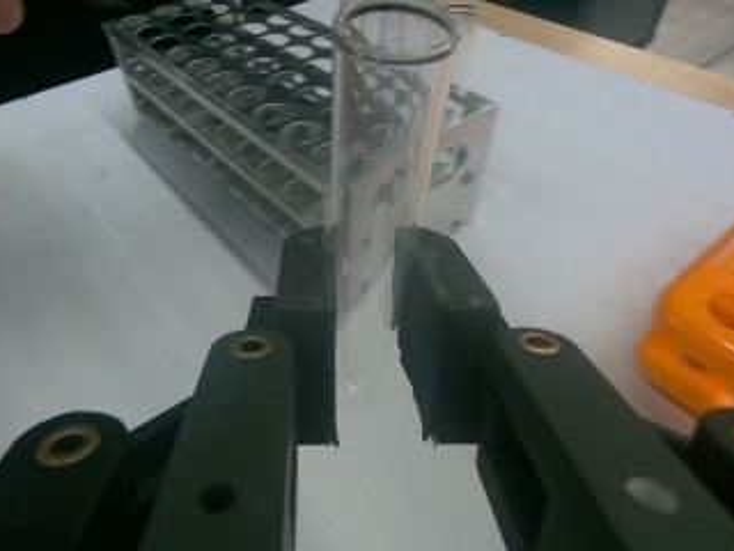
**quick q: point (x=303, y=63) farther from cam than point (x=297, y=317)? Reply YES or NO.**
YES

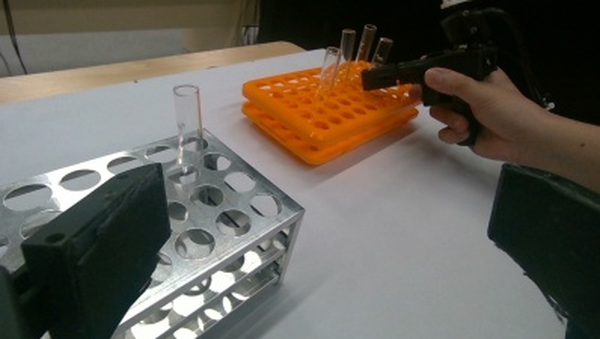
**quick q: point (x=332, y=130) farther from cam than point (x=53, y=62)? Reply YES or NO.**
NO

